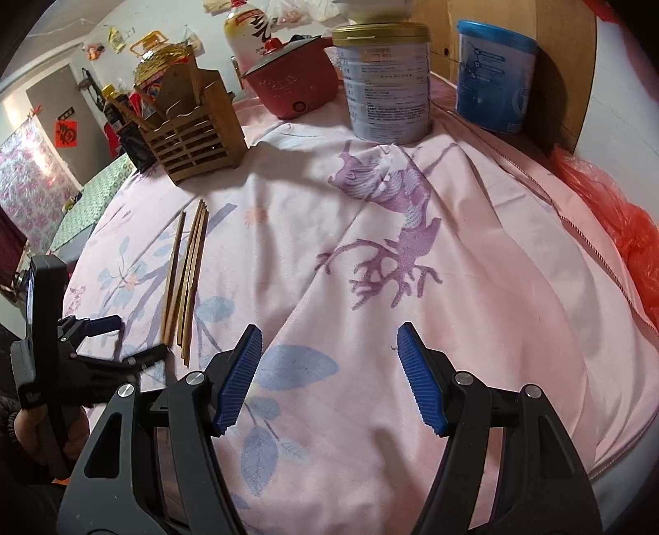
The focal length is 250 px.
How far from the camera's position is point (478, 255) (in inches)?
6.90

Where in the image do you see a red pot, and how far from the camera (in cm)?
[297,87], 35.7 cm

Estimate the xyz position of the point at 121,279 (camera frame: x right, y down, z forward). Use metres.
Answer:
(-0.301, 0.023, 0.274)

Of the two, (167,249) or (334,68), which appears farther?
(334,68)

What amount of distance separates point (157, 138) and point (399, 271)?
40.6 cm

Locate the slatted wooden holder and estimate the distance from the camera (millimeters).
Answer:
(194, 136), 306 millimeters

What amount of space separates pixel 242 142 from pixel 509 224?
0.39m

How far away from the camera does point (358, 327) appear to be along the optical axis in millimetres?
184

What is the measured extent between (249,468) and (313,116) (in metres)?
0.49

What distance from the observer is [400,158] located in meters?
0.27

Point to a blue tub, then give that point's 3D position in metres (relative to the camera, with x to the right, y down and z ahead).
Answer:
(494, 78), at (0.232, -0.261, 0.227)

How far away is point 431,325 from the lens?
6.60 inches

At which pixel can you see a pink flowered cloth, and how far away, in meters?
[474, 296], 0.155 meters

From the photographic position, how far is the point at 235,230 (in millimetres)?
271

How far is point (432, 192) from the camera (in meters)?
0.21

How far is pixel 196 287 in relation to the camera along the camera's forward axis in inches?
9.44

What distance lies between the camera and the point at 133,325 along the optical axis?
22.4 cm

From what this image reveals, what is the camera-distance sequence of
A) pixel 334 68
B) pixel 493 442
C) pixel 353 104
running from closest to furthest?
pixel 493 442 < pixel 353 104 < pixel 334 68

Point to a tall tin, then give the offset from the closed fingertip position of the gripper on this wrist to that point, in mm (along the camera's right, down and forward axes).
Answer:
(387, 82), offset (69, -258, 118)

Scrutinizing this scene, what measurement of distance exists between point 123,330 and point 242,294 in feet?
0.58

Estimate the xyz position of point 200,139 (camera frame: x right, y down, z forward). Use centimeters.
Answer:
(-19.5, -18.7, 31.3)

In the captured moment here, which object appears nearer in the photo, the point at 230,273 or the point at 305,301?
the point at 305,301
